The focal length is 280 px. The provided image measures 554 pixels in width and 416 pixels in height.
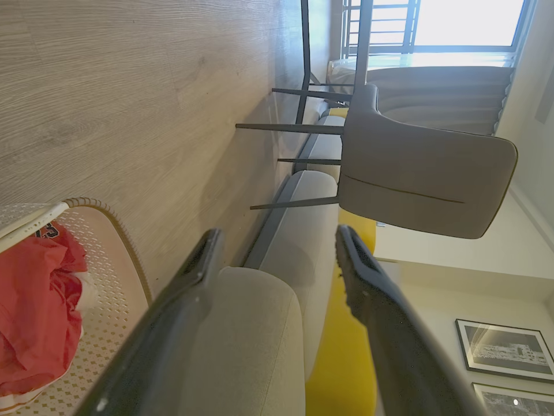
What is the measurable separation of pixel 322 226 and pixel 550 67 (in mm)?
4038

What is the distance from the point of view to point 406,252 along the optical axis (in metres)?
2.619

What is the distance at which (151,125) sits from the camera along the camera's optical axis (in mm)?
650

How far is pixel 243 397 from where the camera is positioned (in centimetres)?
54.2

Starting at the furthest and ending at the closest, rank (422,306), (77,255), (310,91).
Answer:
(422,306) > (310,91) > (77,255)

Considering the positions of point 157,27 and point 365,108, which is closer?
point 157,27

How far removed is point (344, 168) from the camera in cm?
107.5

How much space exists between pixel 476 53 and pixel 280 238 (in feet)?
13.217

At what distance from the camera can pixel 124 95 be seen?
0.566 metres

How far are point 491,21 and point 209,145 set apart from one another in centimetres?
424.7

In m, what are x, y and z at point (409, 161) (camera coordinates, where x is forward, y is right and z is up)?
(0.934, 0.449, 0.158)

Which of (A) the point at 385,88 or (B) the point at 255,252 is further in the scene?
(A) the point at 385,88

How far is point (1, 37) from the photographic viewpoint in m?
0.355

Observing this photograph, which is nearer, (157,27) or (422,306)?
(157,27)

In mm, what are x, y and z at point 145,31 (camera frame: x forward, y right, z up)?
(598, -285, 383)

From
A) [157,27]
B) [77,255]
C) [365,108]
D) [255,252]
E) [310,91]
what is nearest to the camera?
[77,255]

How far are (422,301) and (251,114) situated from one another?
232.1 centimetres

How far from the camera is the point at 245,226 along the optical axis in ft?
4.149

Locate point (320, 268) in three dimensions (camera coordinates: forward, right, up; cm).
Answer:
(123.5, 19.0, -26.5)

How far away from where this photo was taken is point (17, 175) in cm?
39.6

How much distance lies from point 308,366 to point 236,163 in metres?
0.881

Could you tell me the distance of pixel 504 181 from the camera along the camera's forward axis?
0.843 m

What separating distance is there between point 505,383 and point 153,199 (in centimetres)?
267.6
